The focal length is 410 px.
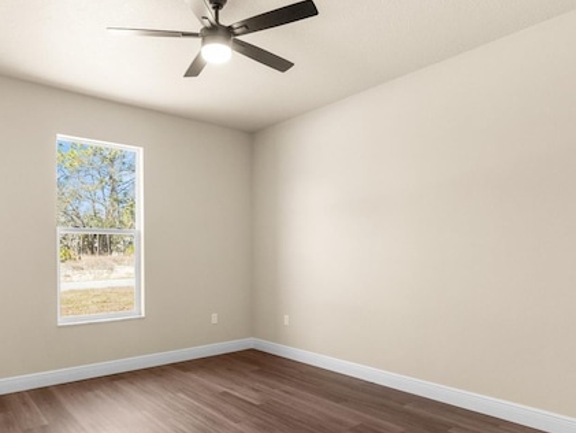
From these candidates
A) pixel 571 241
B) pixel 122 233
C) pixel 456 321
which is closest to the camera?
pixel 571 241

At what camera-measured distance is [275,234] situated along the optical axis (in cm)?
519

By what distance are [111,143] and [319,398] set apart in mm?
3332

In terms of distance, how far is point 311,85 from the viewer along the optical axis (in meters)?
4.10

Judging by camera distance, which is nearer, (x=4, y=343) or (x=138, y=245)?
(x=4, y=343)

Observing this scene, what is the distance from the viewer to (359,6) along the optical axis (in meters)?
2.81

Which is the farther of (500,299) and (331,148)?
(331,148)

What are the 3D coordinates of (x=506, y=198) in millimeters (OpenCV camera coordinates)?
(1642, -128, 3209)

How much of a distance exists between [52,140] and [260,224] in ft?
8.53

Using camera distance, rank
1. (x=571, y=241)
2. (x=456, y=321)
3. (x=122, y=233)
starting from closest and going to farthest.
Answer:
(x=571, y=241) → (x=456, y=321) → (x=122, y=233)

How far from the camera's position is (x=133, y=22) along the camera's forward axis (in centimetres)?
289

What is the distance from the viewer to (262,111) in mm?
4796

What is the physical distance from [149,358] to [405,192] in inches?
127

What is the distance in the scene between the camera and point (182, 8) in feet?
9.06

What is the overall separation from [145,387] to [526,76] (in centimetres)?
407

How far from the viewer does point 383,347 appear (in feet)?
12.7

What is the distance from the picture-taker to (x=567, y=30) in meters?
3.01

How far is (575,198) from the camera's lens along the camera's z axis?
114 inches

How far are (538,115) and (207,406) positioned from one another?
3343 millimetres

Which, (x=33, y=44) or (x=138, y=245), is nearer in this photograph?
(x=33, y=44)

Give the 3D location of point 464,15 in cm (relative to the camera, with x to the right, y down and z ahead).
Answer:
(120, -137, 299)

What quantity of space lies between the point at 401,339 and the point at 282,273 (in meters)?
1.76

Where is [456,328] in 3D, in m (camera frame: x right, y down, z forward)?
(1.38, 0.93, 3.39)
